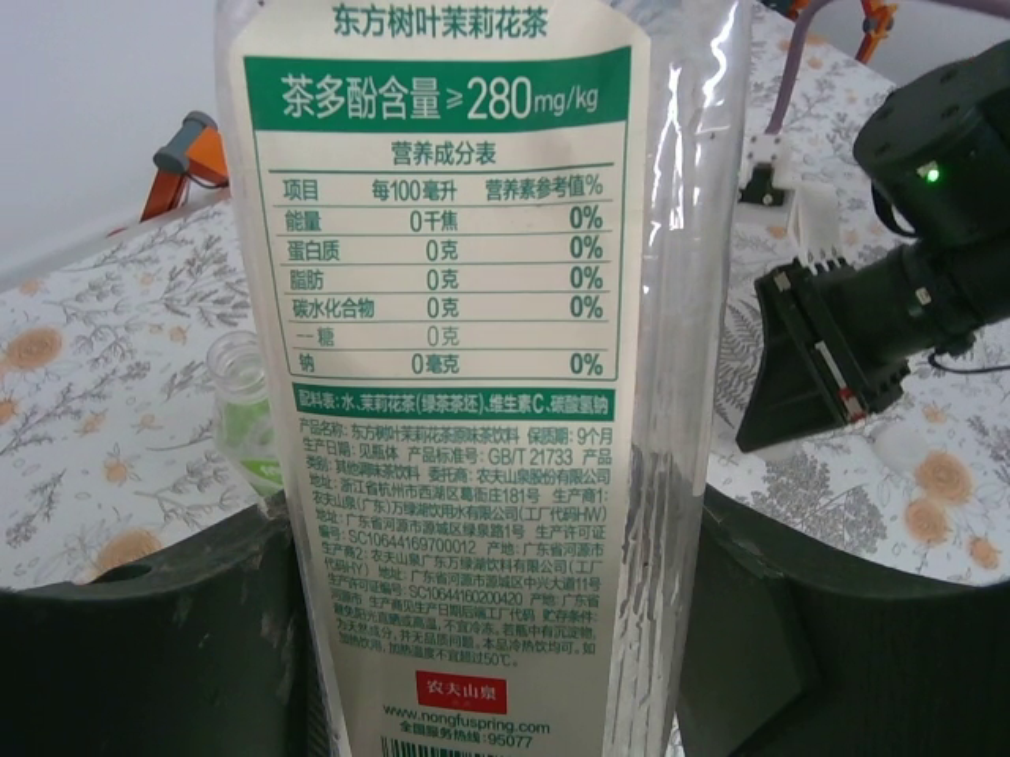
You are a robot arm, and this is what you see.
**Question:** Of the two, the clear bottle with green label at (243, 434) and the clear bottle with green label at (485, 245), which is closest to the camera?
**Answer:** the clear bottle with green label at (485, 245)

